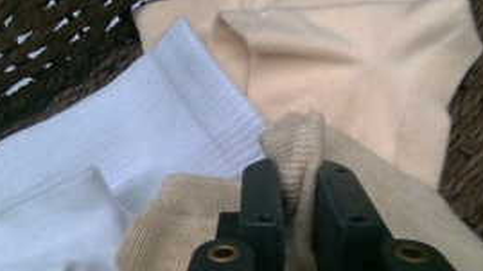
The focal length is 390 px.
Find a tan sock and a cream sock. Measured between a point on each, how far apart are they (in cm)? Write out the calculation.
Tan sock: at (365, 61), depth ≈ 14.3 cm
Cream sock: at (401, 200), depth ≈ 10.9 cm
Difference across the image ≈ 4.8 cm
Depth difference = 14.3 - 10.9 = 3.4 cm
Total distance = sqrt(difference across the image^2 + depth difference^2) = sqrt(4.8^2 + 3.4^2) = 5.9 cm
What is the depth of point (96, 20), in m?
0.16
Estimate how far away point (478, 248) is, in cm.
10.0
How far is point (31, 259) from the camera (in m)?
0.12
